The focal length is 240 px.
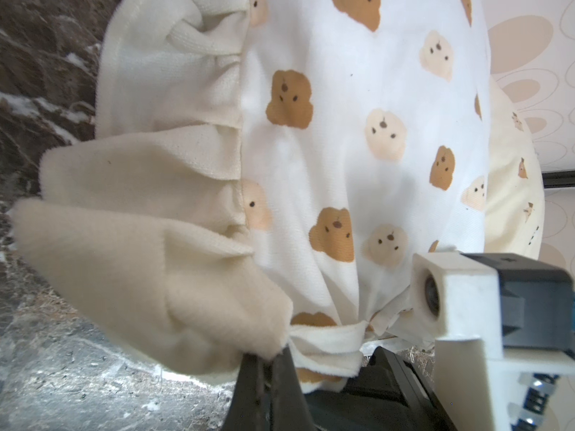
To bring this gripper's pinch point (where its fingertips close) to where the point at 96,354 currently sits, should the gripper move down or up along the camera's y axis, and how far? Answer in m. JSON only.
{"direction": "down", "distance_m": 0.035}

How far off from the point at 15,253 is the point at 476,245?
36.0 centimetres

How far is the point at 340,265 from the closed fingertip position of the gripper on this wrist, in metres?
0.074

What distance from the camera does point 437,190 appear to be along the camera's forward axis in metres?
0.203

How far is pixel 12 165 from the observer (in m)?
0.121

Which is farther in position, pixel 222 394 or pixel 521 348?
pixel 222 394

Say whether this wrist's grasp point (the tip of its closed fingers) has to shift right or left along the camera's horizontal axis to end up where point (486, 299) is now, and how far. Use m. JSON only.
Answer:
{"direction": "right", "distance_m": 0.084}

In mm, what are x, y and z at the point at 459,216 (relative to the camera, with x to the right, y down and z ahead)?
(152, 0, 231)

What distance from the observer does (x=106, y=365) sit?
151 mm

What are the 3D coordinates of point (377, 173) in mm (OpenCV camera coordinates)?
(58, -26, 165)

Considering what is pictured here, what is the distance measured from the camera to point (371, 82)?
0.499 feet

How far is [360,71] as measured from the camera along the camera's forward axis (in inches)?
5.78

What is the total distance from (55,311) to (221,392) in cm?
14.2

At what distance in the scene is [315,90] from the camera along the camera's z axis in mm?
135

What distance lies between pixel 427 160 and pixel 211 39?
0.166 m

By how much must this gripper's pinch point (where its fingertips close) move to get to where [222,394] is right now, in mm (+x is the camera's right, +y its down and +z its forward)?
(-48, 97, 112)

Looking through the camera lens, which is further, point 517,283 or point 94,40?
point 94,40

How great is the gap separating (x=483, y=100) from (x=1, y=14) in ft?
1.173

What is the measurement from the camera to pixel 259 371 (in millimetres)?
76

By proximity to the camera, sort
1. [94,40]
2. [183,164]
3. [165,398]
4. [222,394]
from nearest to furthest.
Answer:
1. [183,164]
2. [94,40]
3. [165,398]
4. [222,394]

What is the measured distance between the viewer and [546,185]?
70.9cm

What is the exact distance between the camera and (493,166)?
0.382 metres

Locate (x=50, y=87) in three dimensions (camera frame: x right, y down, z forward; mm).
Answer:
(-141, -71, 130)

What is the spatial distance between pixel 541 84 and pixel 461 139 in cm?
47.8

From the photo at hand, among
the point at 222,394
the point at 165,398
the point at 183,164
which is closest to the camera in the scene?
the point at 183,164

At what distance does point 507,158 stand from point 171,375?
49.8cm

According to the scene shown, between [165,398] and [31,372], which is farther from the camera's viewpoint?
[165,398]
